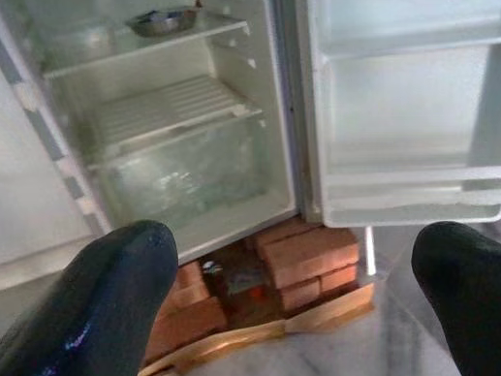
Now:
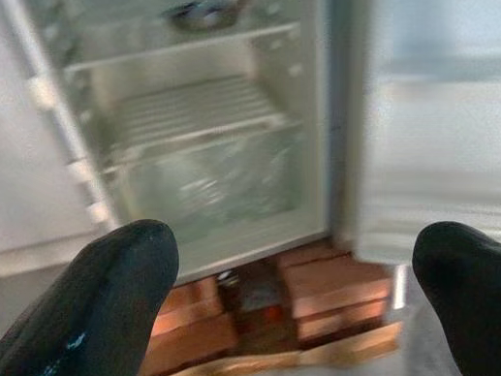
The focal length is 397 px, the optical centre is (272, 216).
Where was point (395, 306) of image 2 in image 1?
[369, 272]
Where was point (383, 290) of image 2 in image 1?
[353, 255]
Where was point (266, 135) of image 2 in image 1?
[232, 125]
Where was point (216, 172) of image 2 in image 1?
[190, 163]
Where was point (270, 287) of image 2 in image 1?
[253, 269]
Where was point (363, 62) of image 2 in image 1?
[307, 45]
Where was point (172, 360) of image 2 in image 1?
[168, 343]
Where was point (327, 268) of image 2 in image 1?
[301, 242]
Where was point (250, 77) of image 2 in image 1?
[213, 75]
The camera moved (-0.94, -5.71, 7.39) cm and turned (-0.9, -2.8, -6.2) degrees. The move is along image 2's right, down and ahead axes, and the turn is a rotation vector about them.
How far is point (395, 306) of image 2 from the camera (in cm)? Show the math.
Same point in image 1: (369, 272)
Lens distortion: small
Without the rotation = (369, 272) rotated by (0.9, 2.8, 6.2) degrees = (383, 278)
Disparity in y = 278 - 306 = -28 px
Pixels from centre = 278 - 216 = 62 px
Depth = (focal length * move down - pixels from centre * move ahead) / disparity = (397 * (-5.71) - 62 * 7.39) / (-28) = (-2266.87 - 458.18) / (-28) = -2725.05 / (-28) = 97.3 cm
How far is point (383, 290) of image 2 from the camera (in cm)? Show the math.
Same point in image 1: (353, 255)
Lens distortion: small
Without the rotation = (353, 255) rotated by (0.9, 2.8, 6.2) degrees = (369, 259)
Disparity in y = 259 - 290 = -31 px
Pixels from centre = 259 - 216 = 43 px
Depth = (focal length * move down - pixels from centre * move ahead) / disparity = (397 * (-5.71) - 43 * 7.39) / (-31) = (-2266.87 - 317.77) / (-31) = -2584.64 / (-31) = 83.4 cm
